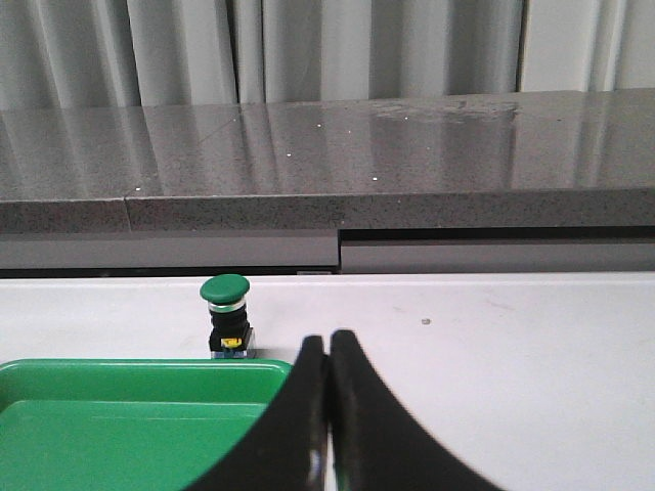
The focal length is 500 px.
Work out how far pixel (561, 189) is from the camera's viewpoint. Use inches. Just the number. 19.7
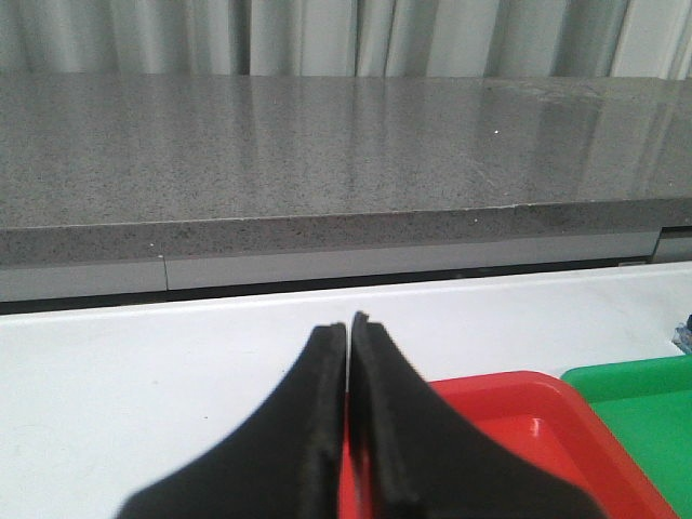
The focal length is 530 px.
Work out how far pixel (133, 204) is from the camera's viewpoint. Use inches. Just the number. 21.6
